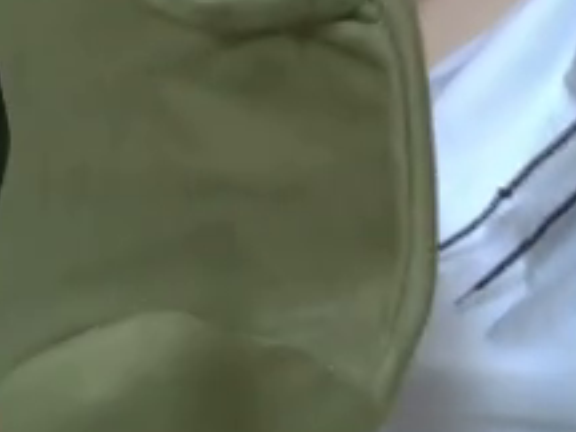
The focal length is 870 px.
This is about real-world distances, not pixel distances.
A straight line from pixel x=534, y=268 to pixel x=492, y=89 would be 20.1 cm long.
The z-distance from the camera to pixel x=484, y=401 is 48.2 cm.
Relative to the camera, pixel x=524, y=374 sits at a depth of 46.5 cm.
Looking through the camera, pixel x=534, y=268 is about 51.6 cm away.
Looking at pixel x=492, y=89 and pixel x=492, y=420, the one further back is pixel x=492, y=89.
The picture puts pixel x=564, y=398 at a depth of 42.2 cm.
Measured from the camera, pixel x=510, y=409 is 45.8 cm away.
